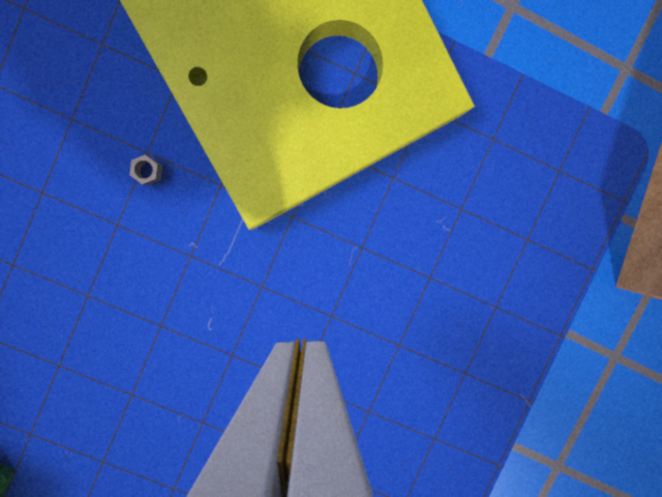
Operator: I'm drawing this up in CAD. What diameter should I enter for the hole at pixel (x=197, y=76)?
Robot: about 0.7 cm
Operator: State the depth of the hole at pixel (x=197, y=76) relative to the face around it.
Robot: about 0.6 cm
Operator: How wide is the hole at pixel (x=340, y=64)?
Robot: about 3.1 cm
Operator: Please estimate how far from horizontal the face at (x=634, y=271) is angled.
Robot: about 90°
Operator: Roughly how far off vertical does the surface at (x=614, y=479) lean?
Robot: about 90°
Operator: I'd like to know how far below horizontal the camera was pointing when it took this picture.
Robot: about 85°
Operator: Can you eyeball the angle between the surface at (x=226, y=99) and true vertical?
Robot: about 90°
